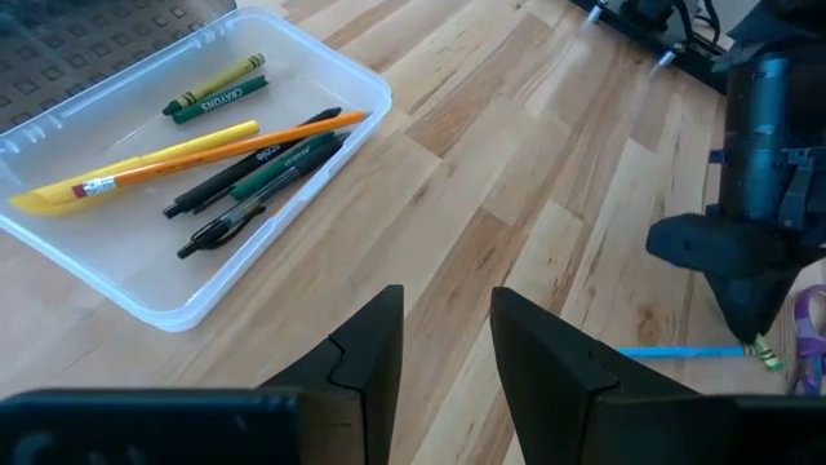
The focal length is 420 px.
the move, not forward, that aims the claw at the orange pencil near <98, 186> (inches)?
left by 7.4, then up by 0.1

how much do we translate the arm in the plane at right angles to the fingers to target the green crayon near <208, 88>
Answer in inches.
left by 6.3, then up by 2.1

What lateral correction lines the TCP up with the yellow pencil near <49, 200> (inches)?
left by 8.2

L/R offset to the black pen near <225, 226> from the tips (inches)?
left by 4.9

